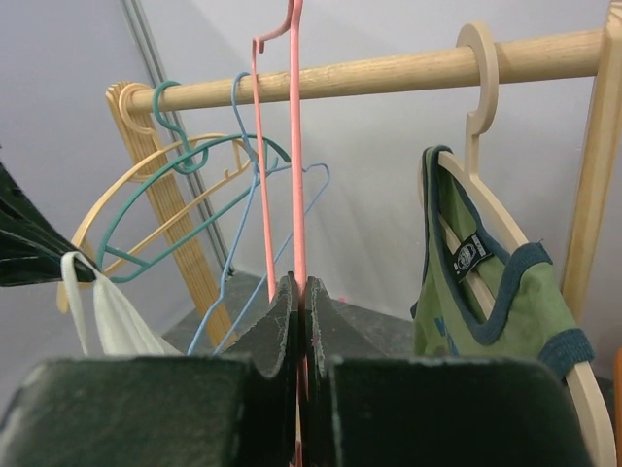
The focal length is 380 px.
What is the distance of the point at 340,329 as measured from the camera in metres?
0.093

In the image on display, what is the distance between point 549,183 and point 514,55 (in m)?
0.369

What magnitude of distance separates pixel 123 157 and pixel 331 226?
20.01 inches

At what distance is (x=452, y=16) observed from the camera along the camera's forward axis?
517 millimetres

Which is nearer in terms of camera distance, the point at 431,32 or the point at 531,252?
the point at 531,252

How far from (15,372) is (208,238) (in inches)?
20.97

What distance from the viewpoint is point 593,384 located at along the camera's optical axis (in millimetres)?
181

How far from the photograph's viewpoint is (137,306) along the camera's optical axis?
0.969 m

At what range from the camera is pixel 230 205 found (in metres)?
0.565

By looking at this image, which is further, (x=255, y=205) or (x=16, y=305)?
(x=255, y=205)

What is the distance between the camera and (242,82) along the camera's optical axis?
38.0cm

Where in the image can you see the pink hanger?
[297,146]

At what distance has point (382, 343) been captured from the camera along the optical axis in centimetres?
79.2

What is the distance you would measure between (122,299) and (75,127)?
64.6cm

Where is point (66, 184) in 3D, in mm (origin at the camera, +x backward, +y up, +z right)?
(-789, 105, -509)

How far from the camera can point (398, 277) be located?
0.811m

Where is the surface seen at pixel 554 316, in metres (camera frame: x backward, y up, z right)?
(-0.202, -0.044, 0.132)

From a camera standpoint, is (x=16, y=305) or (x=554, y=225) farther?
(x=16, y=305)
